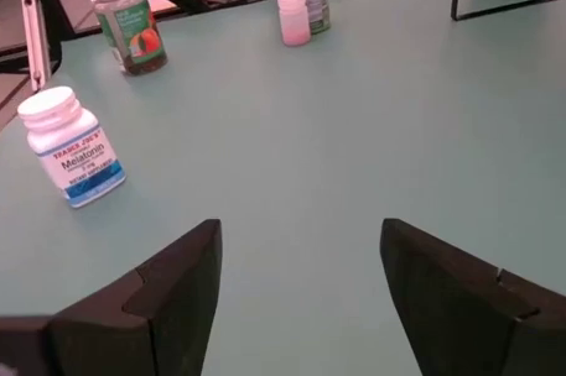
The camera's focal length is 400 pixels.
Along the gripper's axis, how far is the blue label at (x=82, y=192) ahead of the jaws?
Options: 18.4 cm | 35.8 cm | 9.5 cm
18.4 cm
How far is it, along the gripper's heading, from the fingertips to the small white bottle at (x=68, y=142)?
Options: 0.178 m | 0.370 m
0.178 m
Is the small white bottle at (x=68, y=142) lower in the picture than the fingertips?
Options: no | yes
no
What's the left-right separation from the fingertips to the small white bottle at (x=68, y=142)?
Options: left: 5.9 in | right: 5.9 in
left: 5.9 in
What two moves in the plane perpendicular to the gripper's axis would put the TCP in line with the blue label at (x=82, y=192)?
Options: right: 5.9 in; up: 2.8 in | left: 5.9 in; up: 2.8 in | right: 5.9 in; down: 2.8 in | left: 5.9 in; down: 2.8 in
left: 5.9 in; down: 2.8 in
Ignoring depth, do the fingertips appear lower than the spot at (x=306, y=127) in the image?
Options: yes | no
yes
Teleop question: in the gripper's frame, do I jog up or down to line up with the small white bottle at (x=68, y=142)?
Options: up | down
down
